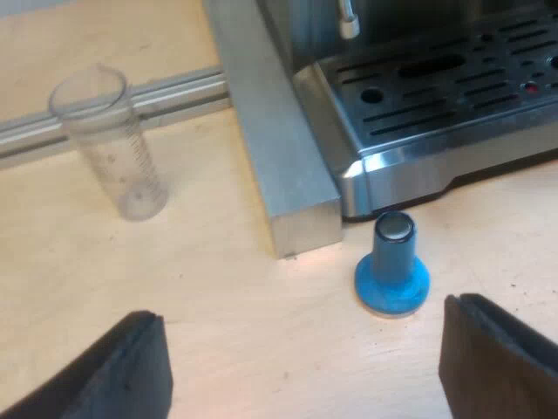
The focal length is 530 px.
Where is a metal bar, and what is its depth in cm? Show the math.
Location: (279, 148)
Endpoints: (241, 130), (302, 112)
Apparent size = √((302 − 241)² + (130 − 112)²) = 64 px
Physical size ≈ 4.9 cm
Depth = focal length × physical size ÷ apparent size = 530 × 4.9 ÷ 64 = 40.6 cm
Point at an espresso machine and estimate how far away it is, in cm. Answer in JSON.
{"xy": [453, 96], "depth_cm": 39.3}
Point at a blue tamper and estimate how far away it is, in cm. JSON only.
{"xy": [392, 266], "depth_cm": 32.6}
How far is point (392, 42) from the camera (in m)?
0.439
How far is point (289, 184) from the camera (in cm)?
36.8
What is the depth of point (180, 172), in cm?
45.9
